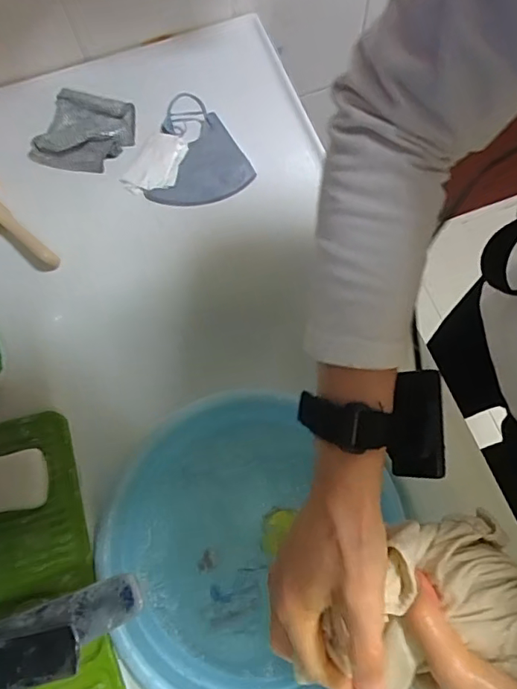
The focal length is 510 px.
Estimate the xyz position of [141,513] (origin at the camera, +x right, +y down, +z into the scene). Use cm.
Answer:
(-12.0, 17.3, 51.6)

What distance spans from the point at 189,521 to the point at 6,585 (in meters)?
0.174

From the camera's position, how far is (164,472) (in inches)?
20.66

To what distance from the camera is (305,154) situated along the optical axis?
0.590 metres

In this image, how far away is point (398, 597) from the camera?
0.289 metres

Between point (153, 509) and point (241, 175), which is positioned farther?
point (241, 175)

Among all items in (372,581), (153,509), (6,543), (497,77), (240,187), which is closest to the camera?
(497,77)

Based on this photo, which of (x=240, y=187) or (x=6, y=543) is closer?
(x=6, y=543)

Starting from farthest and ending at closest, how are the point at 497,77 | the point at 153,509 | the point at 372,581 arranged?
the point at 153,509 > the point at 372,581 > the point at 497,77

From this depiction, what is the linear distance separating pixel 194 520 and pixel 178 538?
0.024m

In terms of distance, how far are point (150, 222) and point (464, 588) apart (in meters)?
0.468

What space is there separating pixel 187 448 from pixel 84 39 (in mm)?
505

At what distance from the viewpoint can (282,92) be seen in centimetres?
60.2

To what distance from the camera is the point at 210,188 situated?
0.577 metres

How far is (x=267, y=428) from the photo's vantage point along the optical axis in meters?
0.545

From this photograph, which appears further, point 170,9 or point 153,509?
point 170,9

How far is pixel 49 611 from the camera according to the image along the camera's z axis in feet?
1.102

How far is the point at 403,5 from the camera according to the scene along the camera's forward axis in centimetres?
23.4

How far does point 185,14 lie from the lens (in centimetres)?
69.5

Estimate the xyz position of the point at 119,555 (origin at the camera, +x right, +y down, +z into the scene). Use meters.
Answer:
(-0.139, 0.211, 0.504)

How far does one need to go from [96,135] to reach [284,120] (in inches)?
8.64

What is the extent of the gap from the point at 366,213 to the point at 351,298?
1.86 inches

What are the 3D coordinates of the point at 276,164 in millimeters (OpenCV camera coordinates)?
(20, -210, 587)
